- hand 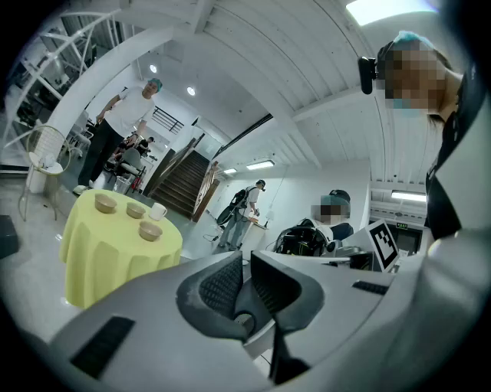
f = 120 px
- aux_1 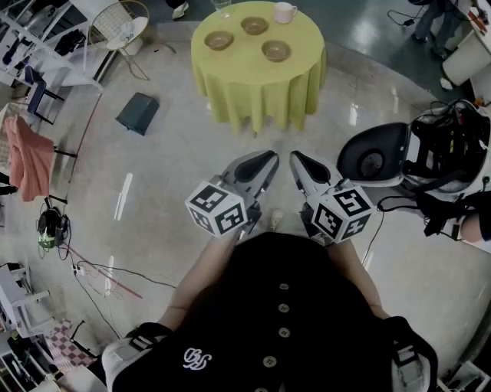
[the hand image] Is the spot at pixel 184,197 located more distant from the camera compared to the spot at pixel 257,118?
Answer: no
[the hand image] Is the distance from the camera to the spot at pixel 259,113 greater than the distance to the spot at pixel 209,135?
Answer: no
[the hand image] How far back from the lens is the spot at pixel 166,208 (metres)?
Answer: 2.45
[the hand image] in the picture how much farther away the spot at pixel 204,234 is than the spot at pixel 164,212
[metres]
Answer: 1.75
